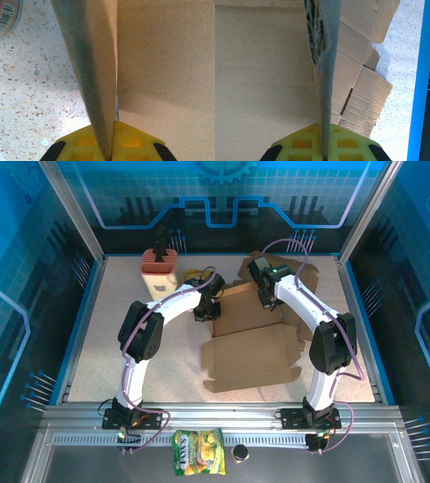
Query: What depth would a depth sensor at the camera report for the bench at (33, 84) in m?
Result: 0.110 meters
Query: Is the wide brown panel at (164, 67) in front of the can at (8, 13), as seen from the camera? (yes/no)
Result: No
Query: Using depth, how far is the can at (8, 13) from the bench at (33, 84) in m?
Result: 0.053 meters
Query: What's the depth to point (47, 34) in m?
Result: 0.101 meters
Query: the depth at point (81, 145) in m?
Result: 0.070 meters
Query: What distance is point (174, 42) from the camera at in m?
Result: 0.102 meters
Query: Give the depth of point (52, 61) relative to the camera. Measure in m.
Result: 0.107 meters
